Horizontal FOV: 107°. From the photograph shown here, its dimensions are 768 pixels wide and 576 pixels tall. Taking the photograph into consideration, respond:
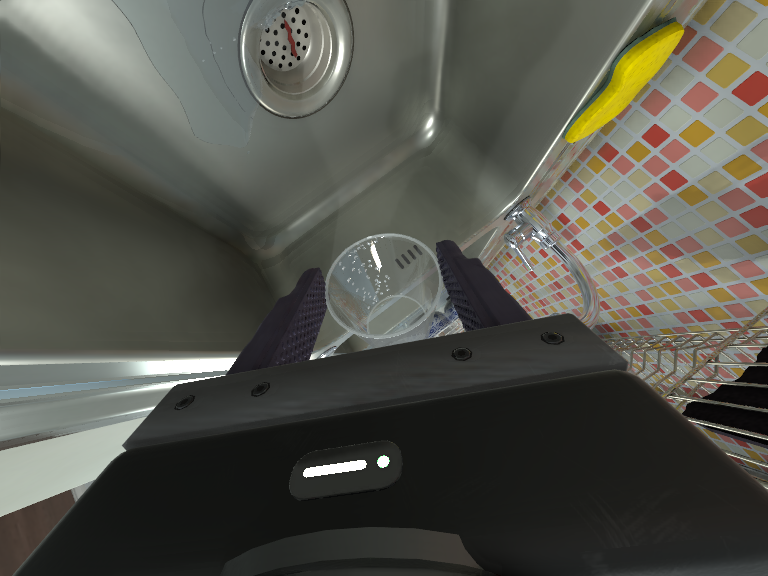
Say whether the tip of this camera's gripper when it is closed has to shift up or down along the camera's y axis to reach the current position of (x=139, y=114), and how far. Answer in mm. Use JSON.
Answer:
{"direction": "up", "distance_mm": 123}

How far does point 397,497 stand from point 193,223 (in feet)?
1.145

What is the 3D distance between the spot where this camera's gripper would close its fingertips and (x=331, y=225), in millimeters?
292

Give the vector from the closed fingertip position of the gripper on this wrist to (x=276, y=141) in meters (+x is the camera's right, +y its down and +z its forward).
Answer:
(-0.116, -0.150, 0.130)

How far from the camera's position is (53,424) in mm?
131

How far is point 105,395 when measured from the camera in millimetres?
148

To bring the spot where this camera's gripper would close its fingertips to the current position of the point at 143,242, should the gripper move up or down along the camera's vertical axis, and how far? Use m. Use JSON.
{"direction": "up", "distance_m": 0.022}

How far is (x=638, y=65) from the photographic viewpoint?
21.7 cm

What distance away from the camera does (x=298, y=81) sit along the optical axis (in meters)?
0.299

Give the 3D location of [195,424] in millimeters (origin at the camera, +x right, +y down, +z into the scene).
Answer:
(-43, 31, 66)

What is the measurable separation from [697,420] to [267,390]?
34.7 cm

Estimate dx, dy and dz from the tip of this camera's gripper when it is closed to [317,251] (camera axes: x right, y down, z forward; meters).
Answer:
(-0.101, -0.046, 0.260)

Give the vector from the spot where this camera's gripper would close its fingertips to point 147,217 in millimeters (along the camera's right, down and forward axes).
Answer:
(-189, -47, 47)

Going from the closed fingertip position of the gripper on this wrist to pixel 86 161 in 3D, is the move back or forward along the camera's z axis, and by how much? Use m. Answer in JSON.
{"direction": "forward", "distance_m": 0.020}

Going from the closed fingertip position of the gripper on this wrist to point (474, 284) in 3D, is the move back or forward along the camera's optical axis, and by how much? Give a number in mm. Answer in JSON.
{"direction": "back", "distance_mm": 68}

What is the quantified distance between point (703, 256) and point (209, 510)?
0.525 m

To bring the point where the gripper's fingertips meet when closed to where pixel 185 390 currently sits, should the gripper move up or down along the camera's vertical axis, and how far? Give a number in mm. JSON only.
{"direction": "down", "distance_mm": 38}

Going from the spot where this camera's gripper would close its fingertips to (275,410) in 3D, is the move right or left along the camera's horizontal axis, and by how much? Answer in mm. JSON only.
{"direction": "left", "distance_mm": 22}

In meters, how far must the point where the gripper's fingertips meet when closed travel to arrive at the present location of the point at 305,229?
0.304

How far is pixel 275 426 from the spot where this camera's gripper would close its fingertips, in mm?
133
